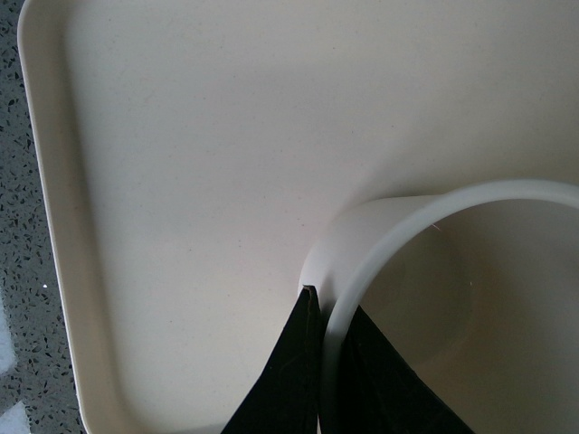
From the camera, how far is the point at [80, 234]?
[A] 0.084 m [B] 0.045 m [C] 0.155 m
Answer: [C]
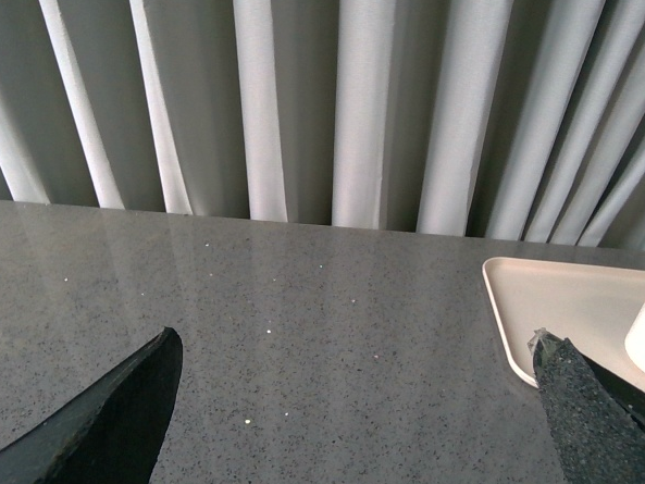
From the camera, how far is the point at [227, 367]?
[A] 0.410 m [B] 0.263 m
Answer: [A]
